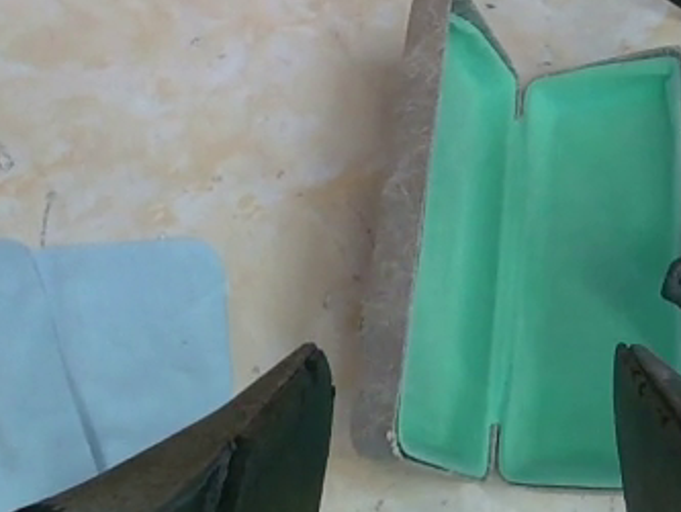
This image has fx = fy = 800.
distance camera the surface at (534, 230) The camera is 11.2 inches from the surface at (534, 230).
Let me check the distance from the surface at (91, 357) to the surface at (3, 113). Roughly 3.5 inches in a straight line.
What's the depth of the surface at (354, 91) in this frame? Looks like 12.3 inches.
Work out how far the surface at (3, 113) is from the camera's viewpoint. 11.3 inches from the camera.
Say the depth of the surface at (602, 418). Depth: 9.8 inches.
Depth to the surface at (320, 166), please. 11.8 inches.
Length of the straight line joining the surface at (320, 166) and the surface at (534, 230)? Straight line: 3.2 inches.
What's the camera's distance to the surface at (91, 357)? It's about 10.5 inches away.
